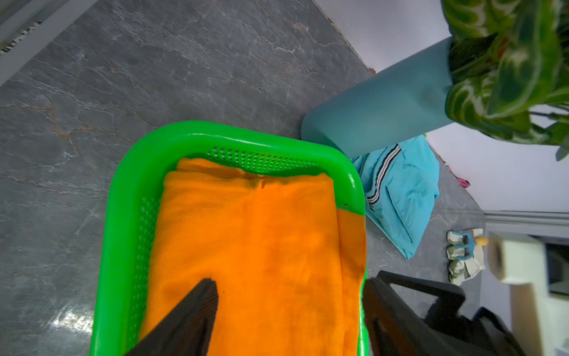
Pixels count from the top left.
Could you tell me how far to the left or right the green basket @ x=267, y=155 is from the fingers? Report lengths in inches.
About 0.8 in left.
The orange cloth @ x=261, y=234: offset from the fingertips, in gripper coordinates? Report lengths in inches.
The gripper should go 1.0 in left, 2.4 in down and 4.0 in forward.
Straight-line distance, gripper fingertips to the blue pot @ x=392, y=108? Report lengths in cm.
Looks like 19.5 cm.
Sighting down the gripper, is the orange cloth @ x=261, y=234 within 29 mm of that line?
no
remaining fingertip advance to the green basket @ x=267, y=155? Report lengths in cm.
Roughly 14.0 cm.
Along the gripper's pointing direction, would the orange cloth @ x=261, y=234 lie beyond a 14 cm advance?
no
